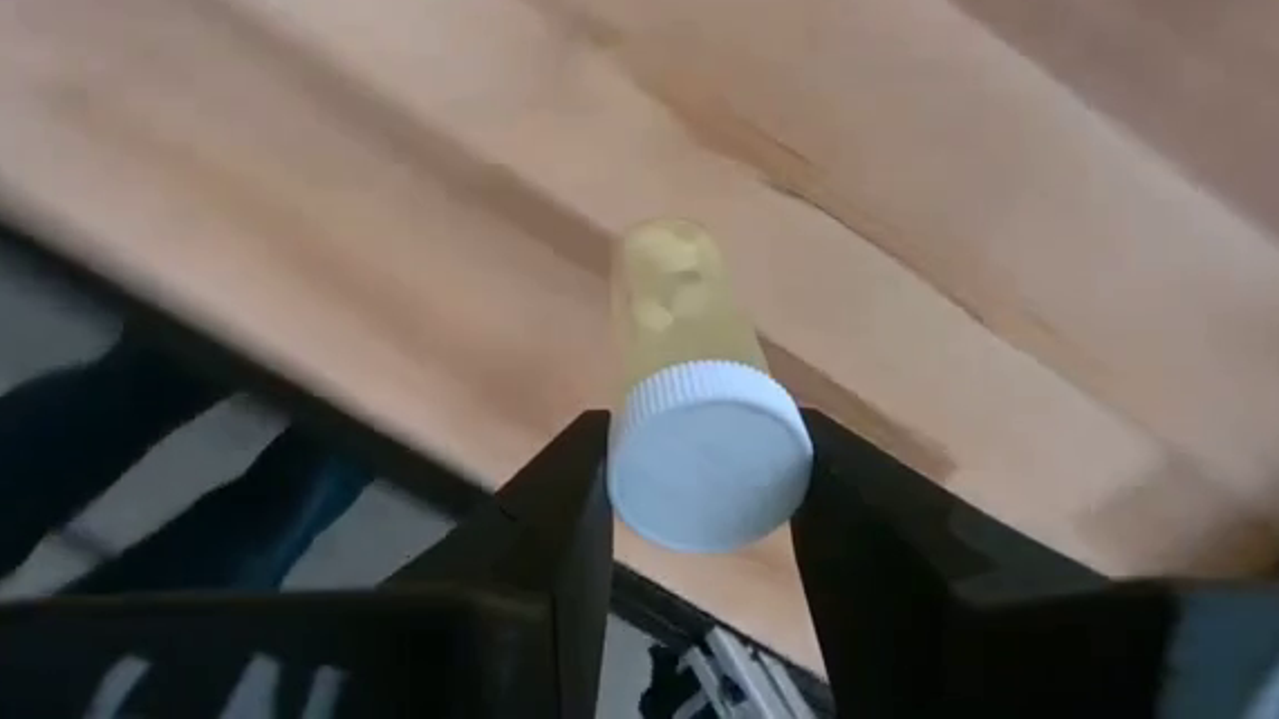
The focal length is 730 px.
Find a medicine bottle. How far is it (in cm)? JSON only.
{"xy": [691, 417], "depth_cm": 8.5}
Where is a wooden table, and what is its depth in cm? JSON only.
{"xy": [962, 339], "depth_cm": 18.5}
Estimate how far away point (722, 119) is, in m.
0.17
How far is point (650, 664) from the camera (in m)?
0.25
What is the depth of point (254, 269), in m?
0.21
